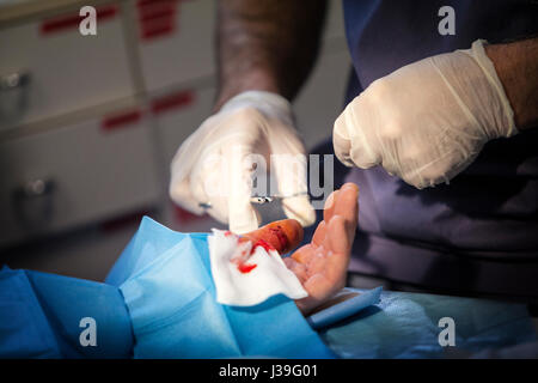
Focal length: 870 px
Width-wise, the white latex glove at x=426, y=117 comes in at 109 mm.
From one end to the other, the white gauze pad is roughly 89 mm.
The depth of the white gauze pad is 746 mm.
The vector from the white latex glove at x=426, y=117 to the white gauze pad at x=249, y=272 has a length of 210 mm.
